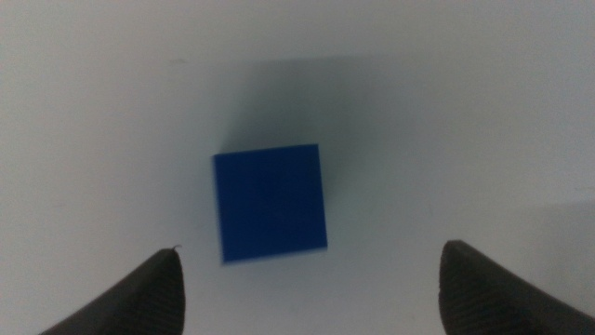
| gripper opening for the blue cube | 52 millimetres |
